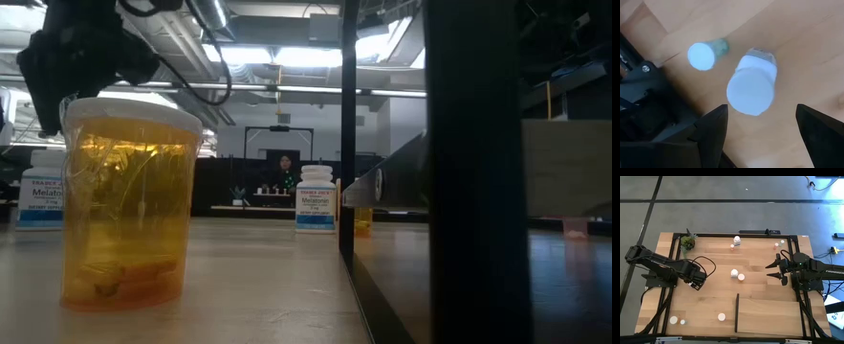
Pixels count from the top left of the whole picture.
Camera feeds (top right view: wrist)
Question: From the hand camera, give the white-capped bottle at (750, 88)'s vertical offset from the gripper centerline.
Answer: Should be 0.4 inches up.

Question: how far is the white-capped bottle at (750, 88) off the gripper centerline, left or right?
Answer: About 0.3 inches to the left, I think.

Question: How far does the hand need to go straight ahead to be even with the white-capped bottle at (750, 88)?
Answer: Roughly 0.8 inches ahead of the tips.

